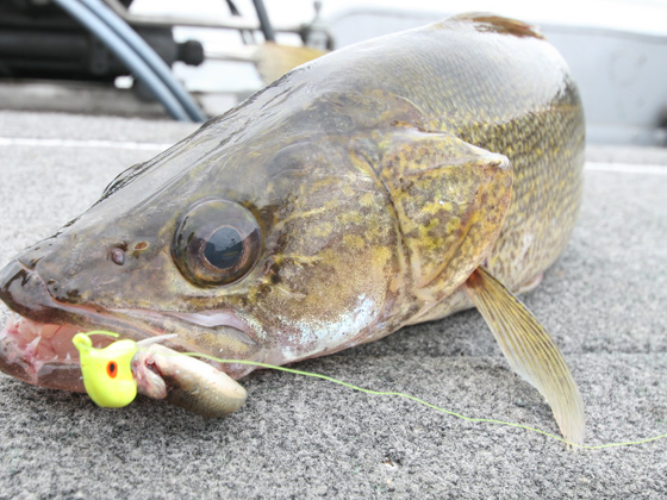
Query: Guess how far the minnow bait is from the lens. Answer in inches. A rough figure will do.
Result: 7
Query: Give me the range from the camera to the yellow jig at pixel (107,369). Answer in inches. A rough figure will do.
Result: 7
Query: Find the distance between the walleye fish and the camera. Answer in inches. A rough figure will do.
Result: 8
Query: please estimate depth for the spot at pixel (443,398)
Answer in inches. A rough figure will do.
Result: 9
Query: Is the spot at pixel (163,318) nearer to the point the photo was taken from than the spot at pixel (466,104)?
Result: Yes
